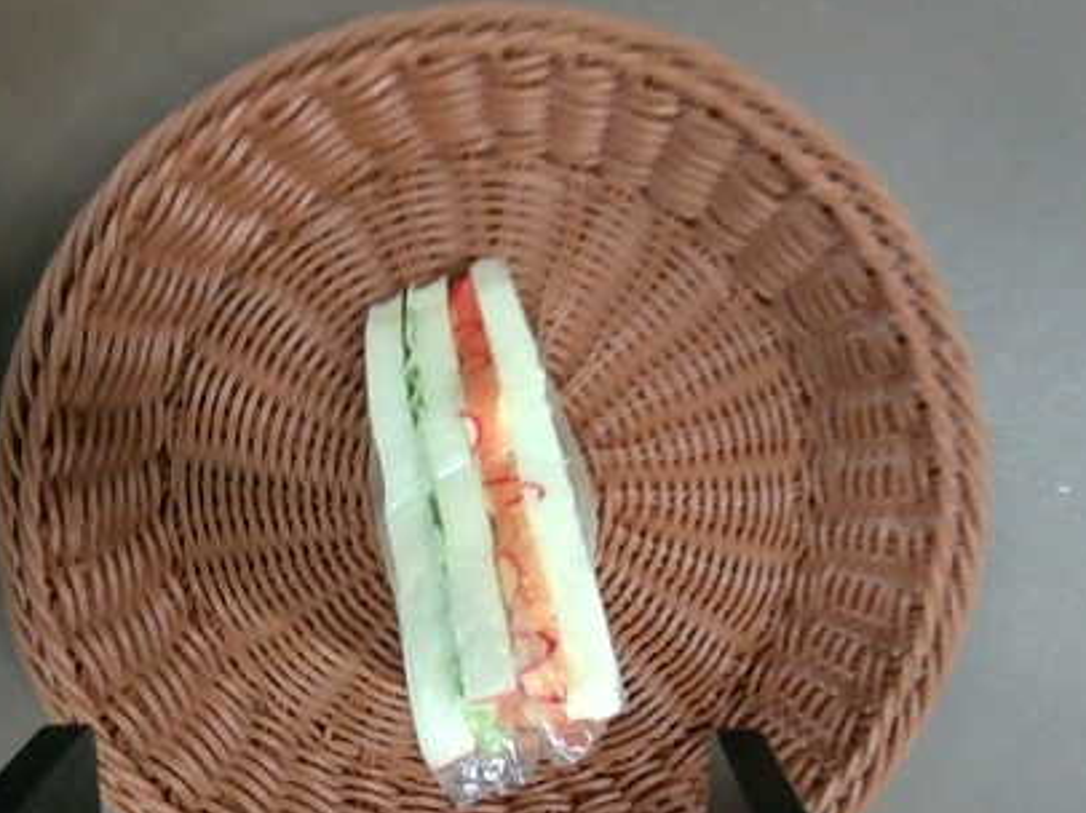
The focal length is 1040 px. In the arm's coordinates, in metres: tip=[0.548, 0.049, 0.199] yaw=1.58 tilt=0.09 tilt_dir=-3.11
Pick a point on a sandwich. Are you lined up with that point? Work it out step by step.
Sandwich: pixel (488, 522)
Going straight down, the gripper lands at: (437, 596)
Error right in the picture ≈ 0.013 m
Error up in the picture ≈ 0.015 m
Picture right, in the arm's axes = (cos(yaw), sin(yaw)) = (cos(1.58), sin(1.58)) = (-0.009, 1.000)
Picture up, in the arm's axes = (-sin(yaw), cos(yaw)) = (-1.000, -0.009)
Move = error right × picture right + error up × picture up = 0.013 × (-0.009, 1.000) + 0.015 × (-1.000, -0.009) = (-0.015, 0.013) m
Goal = tip + move = (0.548, 0.049) + (-0.015, 0.013) = (0.533, 0.062) m
Distance to move = √((-0.015)² + 0.013²) = 0.01985 m
Lined up (within 0.02 m)? 0.01985 < 0.02, so yes
